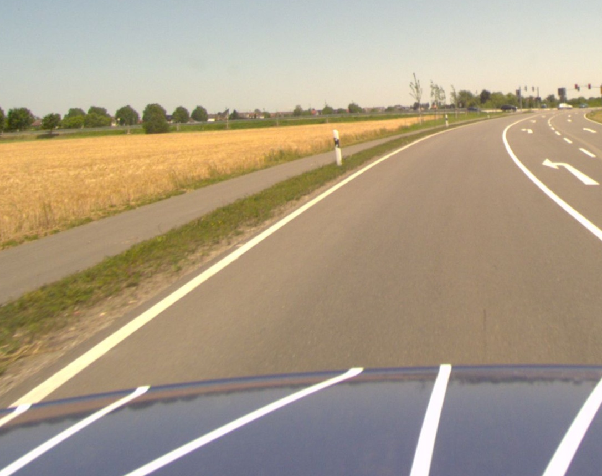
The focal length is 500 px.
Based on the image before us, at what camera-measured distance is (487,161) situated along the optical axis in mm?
14085

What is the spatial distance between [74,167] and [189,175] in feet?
33.3

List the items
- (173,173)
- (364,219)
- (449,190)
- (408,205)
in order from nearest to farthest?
(364,219), (408,205), (449,190), (173,173)

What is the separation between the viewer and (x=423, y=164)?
1444 centimetres

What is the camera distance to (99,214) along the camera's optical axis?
1654 cm

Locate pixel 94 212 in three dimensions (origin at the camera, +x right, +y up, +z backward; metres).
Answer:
(-5.43, 0.88, -16.52)

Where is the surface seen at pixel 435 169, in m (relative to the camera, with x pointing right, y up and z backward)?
(3.59, 1.70, -13.25)

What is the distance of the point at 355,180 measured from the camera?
12.1 m

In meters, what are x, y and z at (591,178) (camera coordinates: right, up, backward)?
(6.28, 1.08, -9.94)

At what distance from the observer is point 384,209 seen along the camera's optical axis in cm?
847

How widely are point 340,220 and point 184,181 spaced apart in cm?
1396

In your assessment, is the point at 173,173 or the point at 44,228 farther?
the point at 173,173

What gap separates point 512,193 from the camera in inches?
351

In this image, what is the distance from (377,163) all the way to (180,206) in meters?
5.83

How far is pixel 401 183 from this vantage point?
36.3ft

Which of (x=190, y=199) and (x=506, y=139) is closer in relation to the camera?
(x=190, y=199)

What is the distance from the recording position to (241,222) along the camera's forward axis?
27.9 ft

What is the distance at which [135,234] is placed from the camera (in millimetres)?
12848

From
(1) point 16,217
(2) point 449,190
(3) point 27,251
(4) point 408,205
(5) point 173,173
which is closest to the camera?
(4) point 408,205

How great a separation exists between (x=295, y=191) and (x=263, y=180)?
31.8 ft

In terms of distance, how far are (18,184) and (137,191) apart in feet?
16.6

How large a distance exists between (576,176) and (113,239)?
1027 centimetres

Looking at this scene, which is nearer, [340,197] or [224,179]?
[340,197]
